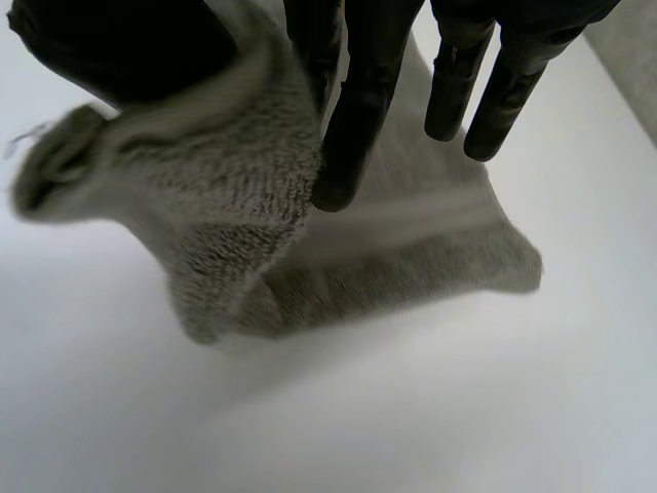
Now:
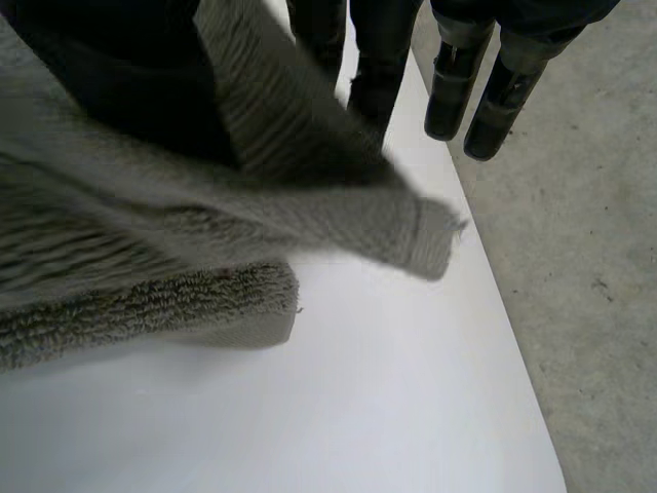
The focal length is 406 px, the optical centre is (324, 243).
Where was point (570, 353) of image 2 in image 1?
out of view
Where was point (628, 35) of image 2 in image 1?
out of view
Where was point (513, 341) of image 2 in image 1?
out of view
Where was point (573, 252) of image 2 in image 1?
out of view
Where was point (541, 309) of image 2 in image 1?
out of view
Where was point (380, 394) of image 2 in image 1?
[605, 330]
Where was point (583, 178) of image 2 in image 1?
out of view
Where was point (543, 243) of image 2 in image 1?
out of view
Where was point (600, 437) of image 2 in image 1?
out of view
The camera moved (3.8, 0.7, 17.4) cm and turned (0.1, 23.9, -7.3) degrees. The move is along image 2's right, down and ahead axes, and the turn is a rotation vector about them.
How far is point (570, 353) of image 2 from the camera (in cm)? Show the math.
In image 1: out of view, so can't triangulate
Depth ≈ 47.2 cm
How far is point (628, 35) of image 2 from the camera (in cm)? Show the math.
In image 1: out of view, so can't triangulate
Depth ≈ 42.0 cm
